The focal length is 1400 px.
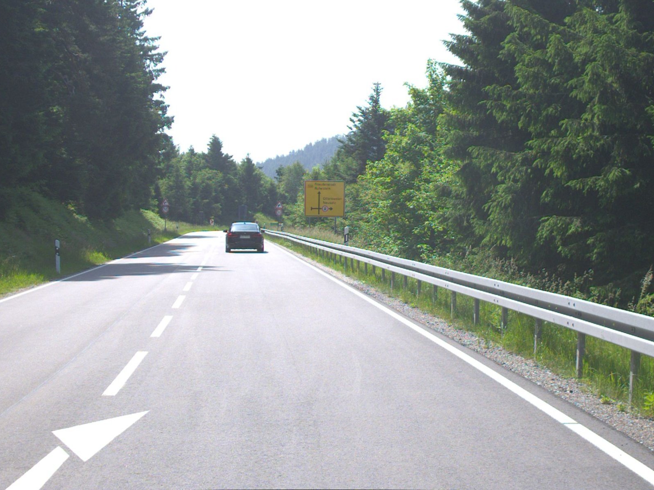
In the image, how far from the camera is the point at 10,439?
9.74 m

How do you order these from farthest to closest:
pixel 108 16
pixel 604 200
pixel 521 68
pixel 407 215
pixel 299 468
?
1. pixel 108 16
2. pixel 407 215
3. pixel 521 68
4. pixel 604 200
5. pixel 299 468

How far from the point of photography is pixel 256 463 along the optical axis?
350 inches

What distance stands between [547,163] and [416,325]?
19149mm

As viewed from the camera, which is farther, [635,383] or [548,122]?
[548,122]

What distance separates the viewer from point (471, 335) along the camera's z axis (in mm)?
19014

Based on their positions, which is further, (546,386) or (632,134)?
(632,134)

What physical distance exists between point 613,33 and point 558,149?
4.41 meters

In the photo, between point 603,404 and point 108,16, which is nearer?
point 603,404

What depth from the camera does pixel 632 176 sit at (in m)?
33.7

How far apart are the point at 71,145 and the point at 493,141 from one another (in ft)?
116

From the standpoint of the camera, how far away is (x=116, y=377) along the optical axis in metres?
13.8

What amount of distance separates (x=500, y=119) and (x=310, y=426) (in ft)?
115

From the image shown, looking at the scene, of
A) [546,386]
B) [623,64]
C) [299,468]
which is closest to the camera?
[299,468]

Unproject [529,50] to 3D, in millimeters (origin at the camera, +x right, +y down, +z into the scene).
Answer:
(5760, -5502, 39808)

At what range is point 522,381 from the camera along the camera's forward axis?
1352cm

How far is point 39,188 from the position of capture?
60.7 m

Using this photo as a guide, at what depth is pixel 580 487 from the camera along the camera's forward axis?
819 cm

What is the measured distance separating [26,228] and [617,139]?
25479mm

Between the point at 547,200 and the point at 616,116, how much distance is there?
3680 mm

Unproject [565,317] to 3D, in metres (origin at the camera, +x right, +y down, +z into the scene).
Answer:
(2.46, 0.75, 14.53)

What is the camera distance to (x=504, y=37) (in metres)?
44.8

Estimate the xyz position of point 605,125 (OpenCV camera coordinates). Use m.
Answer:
(7.01, -3.00, 35.40)
